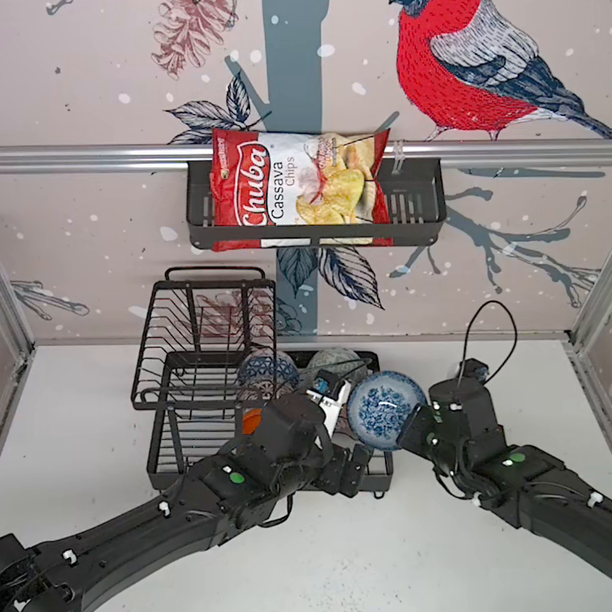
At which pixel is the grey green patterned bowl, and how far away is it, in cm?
(335, 359), 112.9 cm
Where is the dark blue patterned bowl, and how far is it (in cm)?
(269, 371), 114.0 cm
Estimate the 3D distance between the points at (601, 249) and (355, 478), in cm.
77.5
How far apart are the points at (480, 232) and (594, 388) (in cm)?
42.0
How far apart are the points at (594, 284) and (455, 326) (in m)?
0.28
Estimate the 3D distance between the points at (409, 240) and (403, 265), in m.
0.23
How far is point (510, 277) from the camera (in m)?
1.19
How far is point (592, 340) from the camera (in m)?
1.26
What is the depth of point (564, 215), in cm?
108.7
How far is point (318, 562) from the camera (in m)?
0.93
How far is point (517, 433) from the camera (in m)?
1.10
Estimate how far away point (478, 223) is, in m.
1.10
